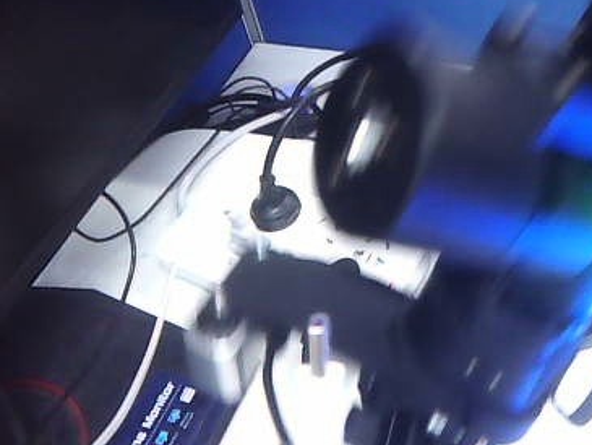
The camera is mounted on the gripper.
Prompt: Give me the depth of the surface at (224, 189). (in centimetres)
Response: The surface at (224, 189) sits about 62.0 centimetres away.

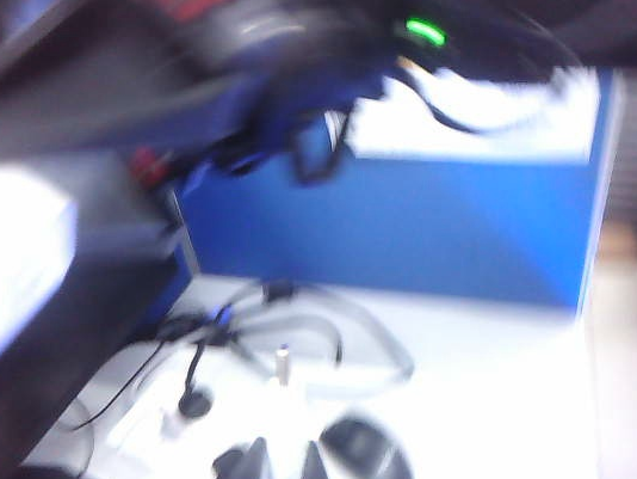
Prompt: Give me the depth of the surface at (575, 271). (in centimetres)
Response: The surface at (575, 271) sits about 68.8 centimetres away.

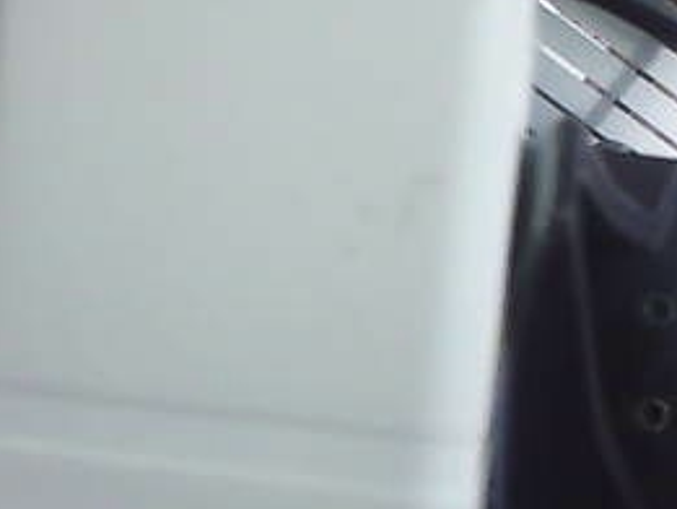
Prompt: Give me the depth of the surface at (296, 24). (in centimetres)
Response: The surface at (296, 24) sits about 7.7 centimetres away.

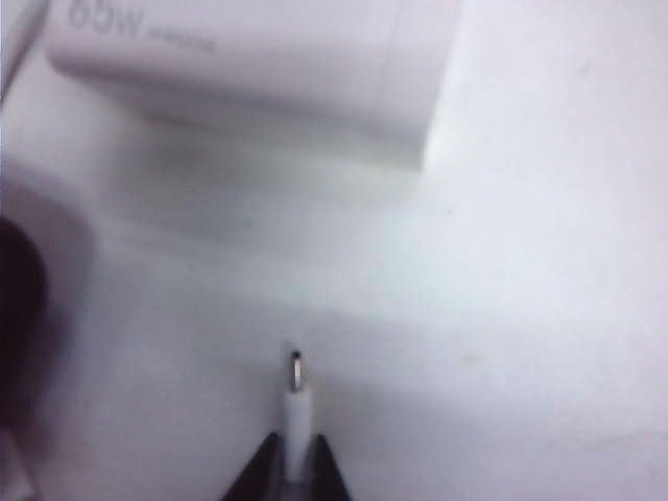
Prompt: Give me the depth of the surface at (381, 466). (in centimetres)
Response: The surface at (381, 466) sits about 10.2 centimetres away.

